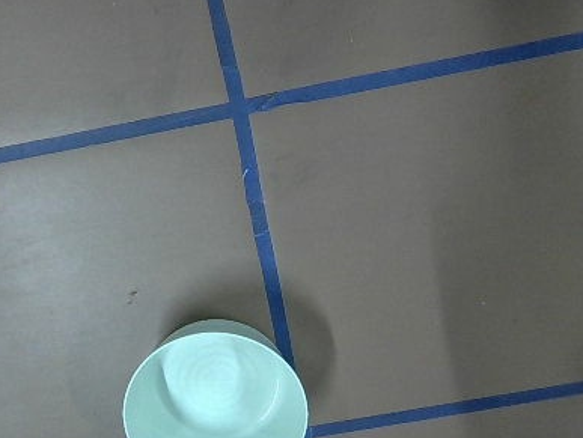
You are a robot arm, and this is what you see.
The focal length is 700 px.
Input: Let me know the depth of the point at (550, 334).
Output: 19.5 inches.
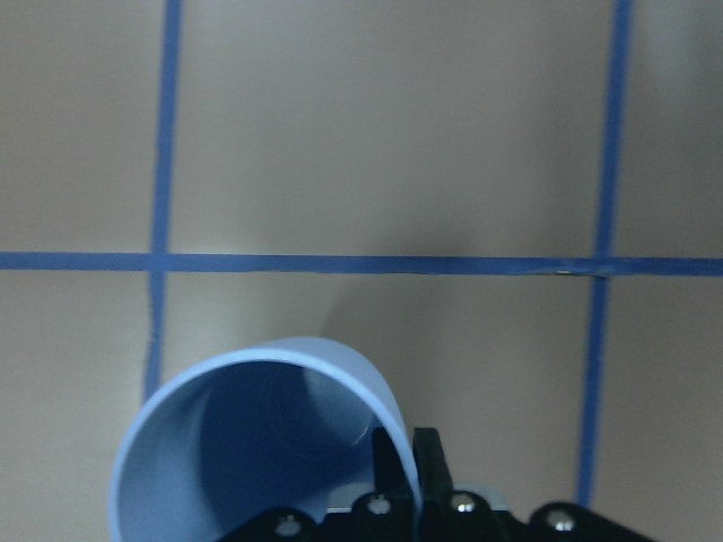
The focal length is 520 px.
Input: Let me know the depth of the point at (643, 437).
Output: 11.7 inches.
